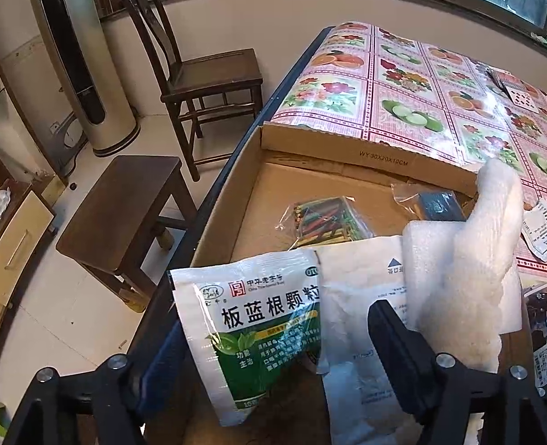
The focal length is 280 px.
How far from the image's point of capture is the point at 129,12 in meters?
0.671

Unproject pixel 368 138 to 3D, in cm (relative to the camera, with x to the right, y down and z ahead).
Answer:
(10.0, -8.9, 27.5)

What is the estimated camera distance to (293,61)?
50.76 inches

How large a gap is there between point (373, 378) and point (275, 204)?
0.440 ft

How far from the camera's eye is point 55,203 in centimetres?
140.6

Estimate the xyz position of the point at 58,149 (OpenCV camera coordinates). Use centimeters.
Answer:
(-149.0, -51.7, 145.9)

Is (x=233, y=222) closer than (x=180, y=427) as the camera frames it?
No

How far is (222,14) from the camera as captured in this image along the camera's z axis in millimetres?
1146

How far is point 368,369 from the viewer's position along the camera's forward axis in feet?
0.406

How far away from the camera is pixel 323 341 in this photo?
13.5 centimetres

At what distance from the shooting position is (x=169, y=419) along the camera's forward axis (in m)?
0.099

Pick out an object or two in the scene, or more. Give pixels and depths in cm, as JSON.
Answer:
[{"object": "open cardboard box", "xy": [340, 151], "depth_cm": 21.2}, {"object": "green-and-white sachet", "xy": [259, 322], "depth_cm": 10.3}, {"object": "table", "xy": [453, 82], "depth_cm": 39.8}]

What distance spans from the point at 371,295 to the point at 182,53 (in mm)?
1712

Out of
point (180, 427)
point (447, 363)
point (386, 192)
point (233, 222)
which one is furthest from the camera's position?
point (386, 192)

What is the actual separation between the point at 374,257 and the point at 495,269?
72mm

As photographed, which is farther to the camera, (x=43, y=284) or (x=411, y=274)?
(x=43, y=284)

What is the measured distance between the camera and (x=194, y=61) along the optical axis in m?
1.203

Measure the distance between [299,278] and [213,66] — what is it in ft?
4.203
